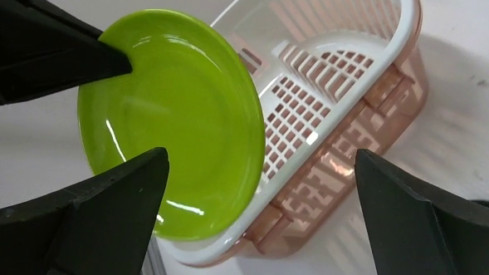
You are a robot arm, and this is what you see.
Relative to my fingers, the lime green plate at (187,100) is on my left.
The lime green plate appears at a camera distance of 212 mm.
